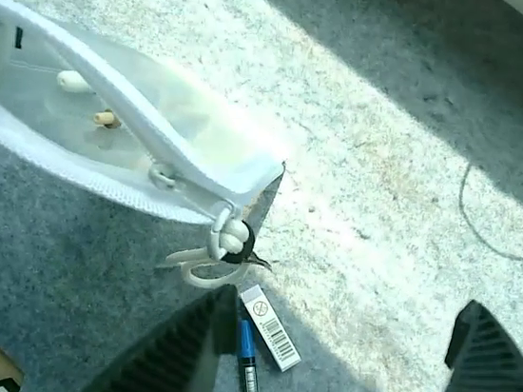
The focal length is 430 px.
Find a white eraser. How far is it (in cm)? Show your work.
Position in the image: (271, 342)
Edges: (248, 289), (292, 367)
Span in the image = √((292 − 248)² + (367 − 289)²) = 90 px
Real span ≈ 5.9 cm
Depth = focal length × real span ÷ span in the image = 430 × 5.9 ÷ 90 = 28.2 cm
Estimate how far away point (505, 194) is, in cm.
34.6
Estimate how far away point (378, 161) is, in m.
0.346
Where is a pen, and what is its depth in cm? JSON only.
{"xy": [248, 372], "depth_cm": 28.7}
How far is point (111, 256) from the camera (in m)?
0.308
